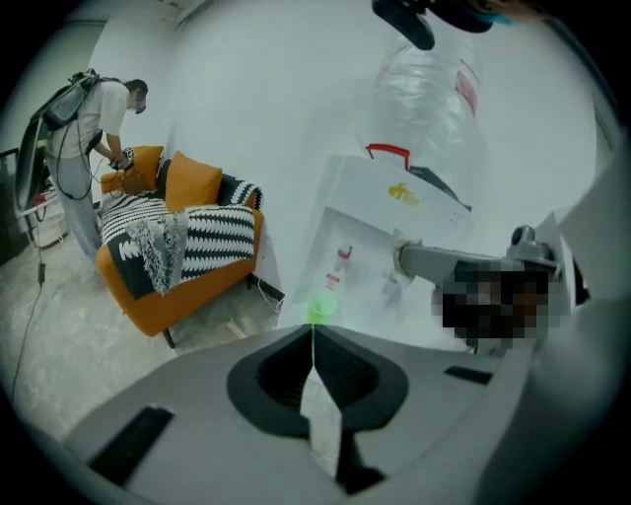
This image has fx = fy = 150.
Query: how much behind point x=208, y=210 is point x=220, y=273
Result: 5.0 inches
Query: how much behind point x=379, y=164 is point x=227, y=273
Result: 17.2 inches
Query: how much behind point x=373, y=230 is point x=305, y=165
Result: 11.5 inches
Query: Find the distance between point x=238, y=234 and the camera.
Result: 21.9 inches
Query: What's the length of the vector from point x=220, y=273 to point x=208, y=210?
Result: 11.2 inches
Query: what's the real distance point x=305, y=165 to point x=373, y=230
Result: 18.1 inches
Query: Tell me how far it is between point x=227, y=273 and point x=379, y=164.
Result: 28.6 inches
